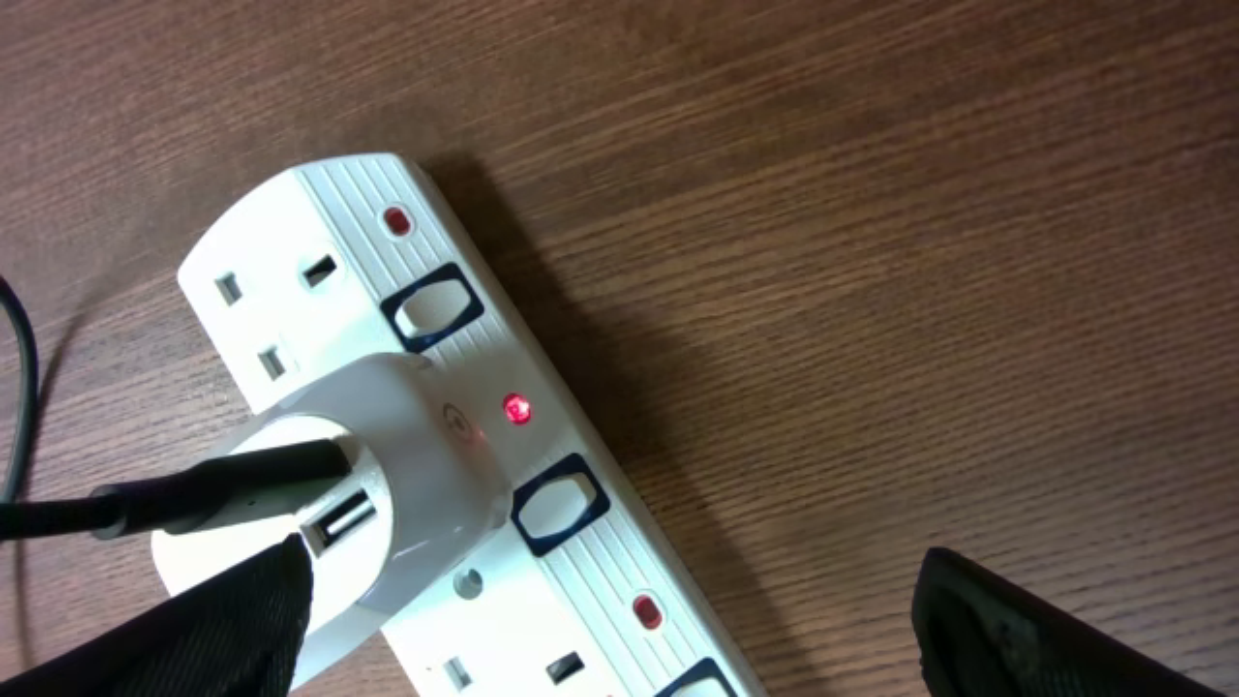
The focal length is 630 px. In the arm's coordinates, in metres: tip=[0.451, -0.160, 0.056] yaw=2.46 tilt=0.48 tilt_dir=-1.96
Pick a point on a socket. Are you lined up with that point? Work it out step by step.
Socket: pixel (579, 579)
Where the gripper would land: (652, 493)
Offset right in the picture: about -0.015 m
Offset up in the picture: about -0.016 m
Picture right, in the arm's axes = (cos(yaw), sin(yaw)) = (cos(2.46), sin(2.46)) = (-0.777, 0.630)
Picture up, in the arm's axes = (-sin(yaw), cos(yaw)) = (-0.630, -0.777)
Move = offset right * picture right + offset up * picture up = -0.015 * (-0.777, 0.630) + (-0.016) * (-0.630, -0.777) = (0.022, 0.003) m
Goal = tip + move = (0.451, -0.160) + (0.022, 0.003) = (0.473, -0.157) m
Distance to move = sqrt(0.022^2 + 0.003^2) = 0.022 m
Lined up (within 0.02 m)? 0.022 >= 0.02, so no
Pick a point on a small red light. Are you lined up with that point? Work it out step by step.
Small red light: pixel (517, 409)
Where the gripper would land: (652, 493)
Offset right in the picture: about -0.030 m
Offset up in the picture: about 0.022 m
Picture right, in the arm's axes = (cos(yaw), sin(yaw)) = (cos(2.46), sin(2.46)) = (-0.777, 0.630)
Picture up, in the arm's axes = (-sin(yaw), cos(yaw)) = (-0.630, -0.777)
Move = offset right * picture right + offset up * picture up = -0.030 * (-0.777, 0.630) + 0.022 * (-0.630, -0.777) = (0.009, -0.036) m
Goal = tip + move = (0.451, -0.160) + (0.009, -0.036) = (0.460, -0.196) m
Distance to move = sqrt(0.009^2 + (-0.036)^2) = 0.037 m
Lined up (within 0.02 m)? 0.037 >= 0.02, so no
